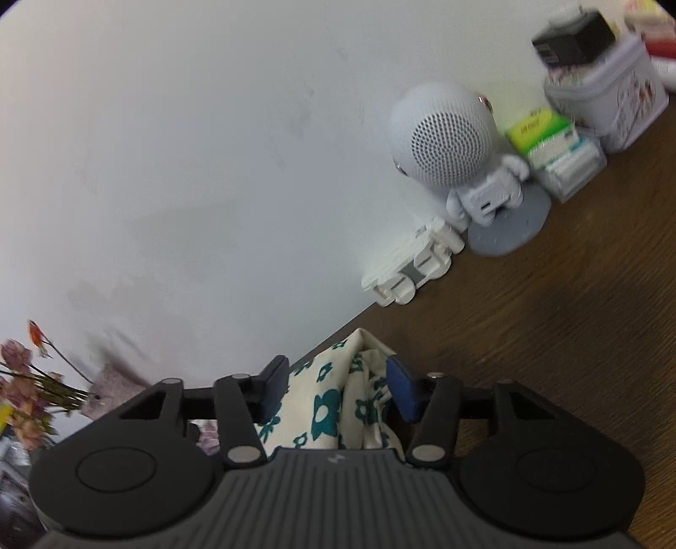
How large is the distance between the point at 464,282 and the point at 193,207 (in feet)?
0.90

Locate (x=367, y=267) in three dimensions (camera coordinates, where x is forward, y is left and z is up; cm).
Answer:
(32.8, -3.2, 1.9)

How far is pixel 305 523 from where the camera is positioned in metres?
0.04

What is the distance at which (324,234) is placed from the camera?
311mm

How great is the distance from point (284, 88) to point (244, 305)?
0.834ft

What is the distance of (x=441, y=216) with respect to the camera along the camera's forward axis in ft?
0.93

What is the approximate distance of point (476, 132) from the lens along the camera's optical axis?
6.80 inches

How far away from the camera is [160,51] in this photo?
0.20 m

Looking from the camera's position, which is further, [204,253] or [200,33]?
[204,253]

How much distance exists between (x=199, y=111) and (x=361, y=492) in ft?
1.02

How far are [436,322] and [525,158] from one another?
14.7cm

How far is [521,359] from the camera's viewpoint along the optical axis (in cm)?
15.4

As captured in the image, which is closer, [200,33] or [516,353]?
[516,353]

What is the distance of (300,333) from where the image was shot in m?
0.39

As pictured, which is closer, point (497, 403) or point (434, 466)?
point (434, 466)

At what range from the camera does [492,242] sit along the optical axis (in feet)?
0.74

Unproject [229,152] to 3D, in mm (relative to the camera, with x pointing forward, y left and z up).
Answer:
(268, 102, 126)

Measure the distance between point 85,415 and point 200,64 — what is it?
24.55 inches

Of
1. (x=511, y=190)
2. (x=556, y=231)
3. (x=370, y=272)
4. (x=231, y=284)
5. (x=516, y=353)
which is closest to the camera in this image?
(x=516, y=353)

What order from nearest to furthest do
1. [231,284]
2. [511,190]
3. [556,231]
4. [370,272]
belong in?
[556,231] < [511,190] < [370,272] < [231,284]

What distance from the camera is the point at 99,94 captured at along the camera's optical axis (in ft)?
0.73

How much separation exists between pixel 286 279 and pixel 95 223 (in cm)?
28.0

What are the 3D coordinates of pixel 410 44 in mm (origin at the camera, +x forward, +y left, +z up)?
(196, -59, 197)
